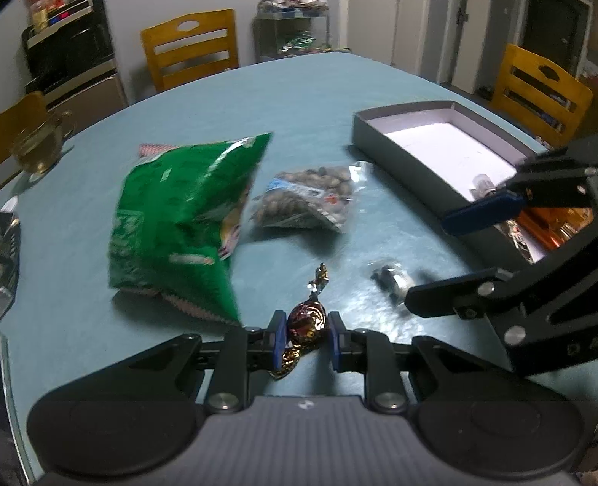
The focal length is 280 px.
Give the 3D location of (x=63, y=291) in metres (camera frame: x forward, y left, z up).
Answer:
(0.186, 0.215, -0.043)

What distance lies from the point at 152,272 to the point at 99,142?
0.386 m

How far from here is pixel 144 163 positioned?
6.27 inches

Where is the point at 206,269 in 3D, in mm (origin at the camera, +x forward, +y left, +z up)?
(150, 52, -15)

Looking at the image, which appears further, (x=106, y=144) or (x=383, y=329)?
(x=106, y=144)

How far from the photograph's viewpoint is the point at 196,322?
174mm

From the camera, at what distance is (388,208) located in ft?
0.778

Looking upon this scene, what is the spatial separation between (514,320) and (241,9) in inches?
62.97

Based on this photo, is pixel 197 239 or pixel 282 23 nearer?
pixel 197 239

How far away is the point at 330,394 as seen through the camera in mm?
143

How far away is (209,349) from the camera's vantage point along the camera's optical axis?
0.297ft

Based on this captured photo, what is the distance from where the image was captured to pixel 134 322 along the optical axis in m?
0.172

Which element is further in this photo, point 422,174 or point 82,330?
point 422,174

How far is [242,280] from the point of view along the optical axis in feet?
0.640

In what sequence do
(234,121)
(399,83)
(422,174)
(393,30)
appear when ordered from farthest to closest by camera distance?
(393,30) → (399,83) → (234,121) → (422,174)

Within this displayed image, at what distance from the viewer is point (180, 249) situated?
0.461 feet

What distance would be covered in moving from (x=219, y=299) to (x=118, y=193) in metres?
0.216

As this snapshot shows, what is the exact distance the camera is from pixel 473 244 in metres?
0.197

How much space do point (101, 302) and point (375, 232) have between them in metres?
0.231

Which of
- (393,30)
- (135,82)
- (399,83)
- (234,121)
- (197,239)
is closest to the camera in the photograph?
(197,239)

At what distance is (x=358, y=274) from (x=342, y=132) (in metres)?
0.203

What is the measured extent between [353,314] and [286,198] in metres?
0.097

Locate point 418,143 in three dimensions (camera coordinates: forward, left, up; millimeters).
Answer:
(302, -145, 120)
